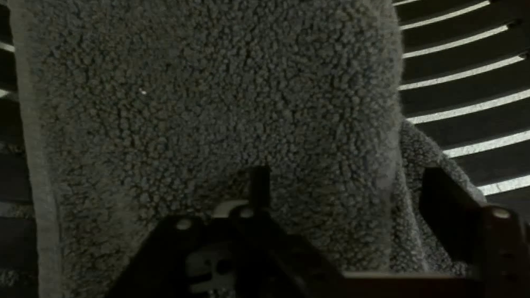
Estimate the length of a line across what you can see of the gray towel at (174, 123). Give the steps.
Actual size ≈ 15.7 cm
Opposite edges: (24, 140), (399, 98)
Size in pixels = √((399 − 24)² + (140 − 98)²) = 377 px
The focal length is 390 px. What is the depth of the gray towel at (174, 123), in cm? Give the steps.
Depth = focal length × actual size ÷ size in pixels = 390 × 15.7 ÷ 377 = 16.2 cm
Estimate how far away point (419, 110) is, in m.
0.243
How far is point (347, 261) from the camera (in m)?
0.151
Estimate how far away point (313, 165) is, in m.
0.156
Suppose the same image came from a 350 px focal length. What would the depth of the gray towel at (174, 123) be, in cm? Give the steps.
Depth = focal length × actual size ÷ size in pixels = 350 × 15.7 ÷ 377 = 14.6 cm
